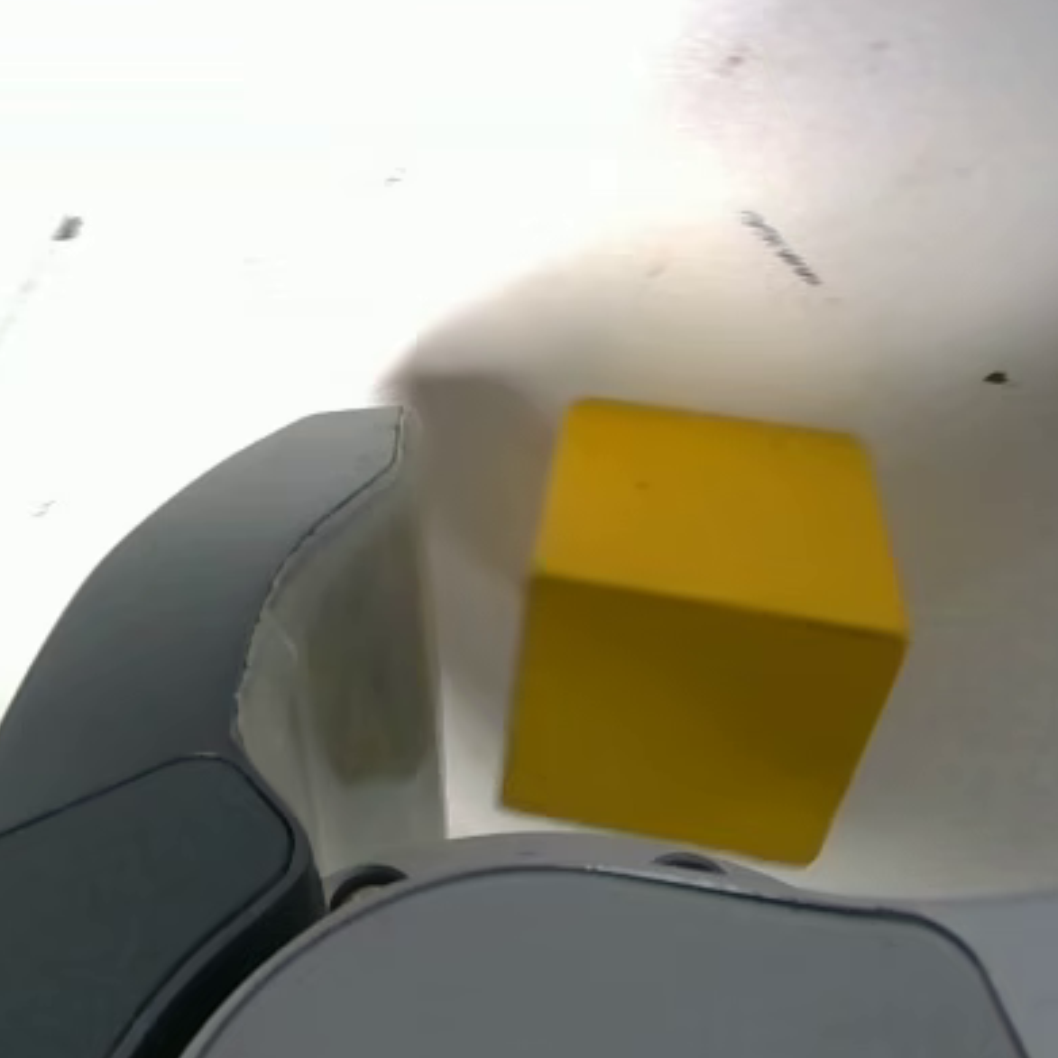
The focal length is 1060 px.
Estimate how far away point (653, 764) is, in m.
0.126
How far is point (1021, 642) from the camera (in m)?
0.152
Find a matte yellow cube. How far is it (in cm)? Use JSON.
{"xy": [715, 607], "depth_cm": 11.1}
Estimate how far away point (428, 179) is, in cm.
13.3
